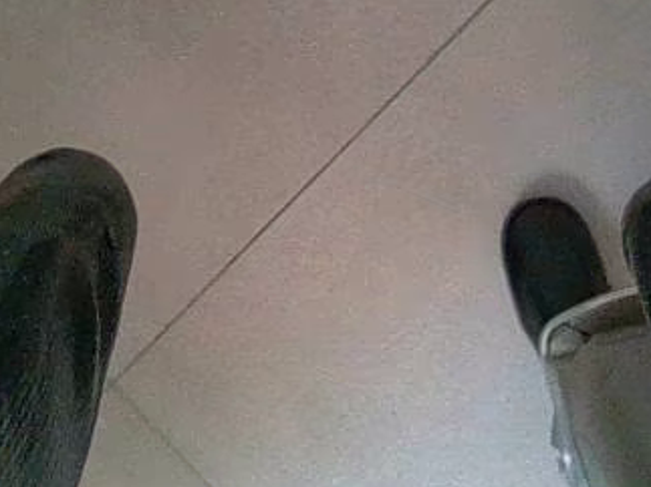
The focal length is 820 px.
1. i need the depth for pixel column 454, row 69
590 mm
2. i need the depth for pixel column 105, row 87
630 mm
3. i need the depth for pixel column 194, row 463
673 mm
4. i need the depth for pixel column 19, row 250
76 mm
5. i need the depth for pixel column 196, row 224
638 mm
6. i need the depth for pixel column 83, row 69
631 mm
